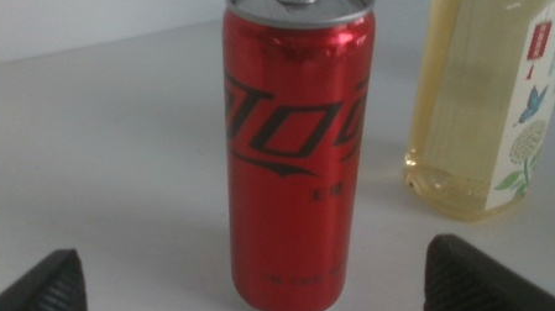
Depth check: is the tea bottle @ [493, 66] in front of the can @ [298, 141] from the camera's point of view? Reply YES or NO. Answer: NO.
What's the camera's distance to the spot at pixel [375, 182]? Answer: About 0.365 meters.
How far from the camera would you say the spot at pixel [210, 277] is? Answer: About 0.290 meters.
